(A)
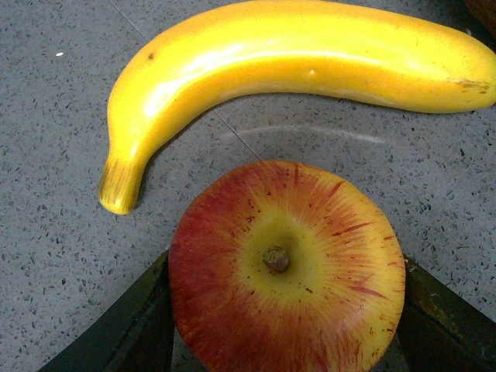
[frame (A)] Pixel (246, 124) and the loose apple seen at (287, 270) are 10.2 cm apart.
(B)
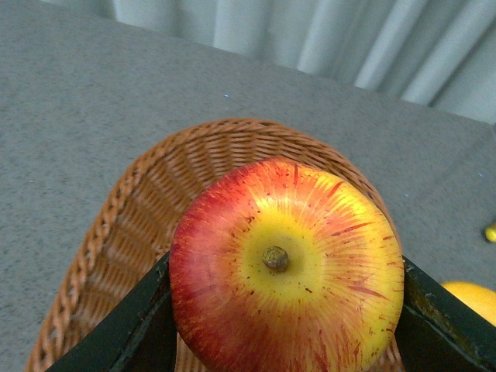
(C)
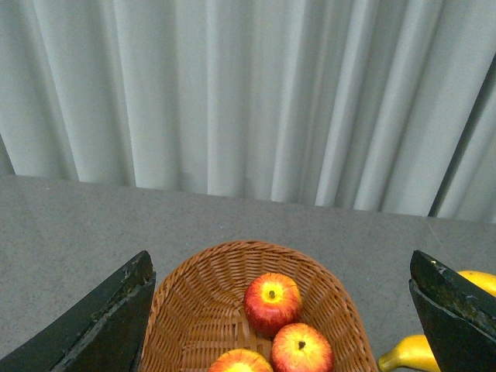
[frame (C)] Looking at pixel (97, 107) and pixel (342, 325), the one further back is pixel (97, 107).
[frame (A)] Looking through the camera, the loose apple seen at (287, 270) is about 7.7 cm away.
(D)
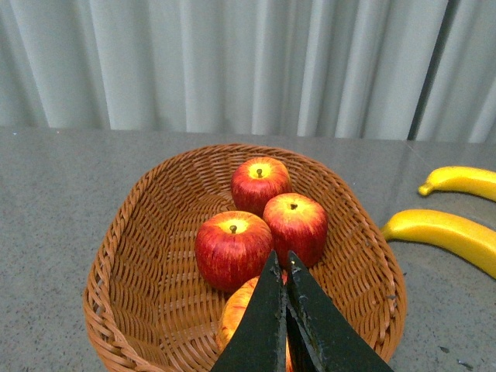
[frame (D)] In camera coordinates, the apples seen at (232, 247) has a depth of 24.7 cm.
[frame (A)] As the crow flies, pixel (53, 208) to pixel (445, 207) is 18.8 cm.
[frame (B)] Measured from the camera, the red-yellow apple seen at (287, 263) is 7.8 cm away.
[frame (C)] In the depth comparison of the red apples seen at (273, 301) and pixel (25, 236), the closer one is the red apples seen at (273, 301).
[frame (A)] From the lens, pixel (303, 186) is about 8.3 cm away.
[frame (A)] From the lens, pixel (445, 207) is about 14.0 cm away.
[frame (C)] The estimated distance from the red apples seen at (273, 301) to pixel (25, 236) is 46.4 cm.
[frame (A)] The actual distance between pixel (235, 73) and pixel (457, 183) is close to 11.5 cm.
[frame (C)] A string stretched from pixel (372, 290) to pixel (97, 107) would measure 62.3 cm.
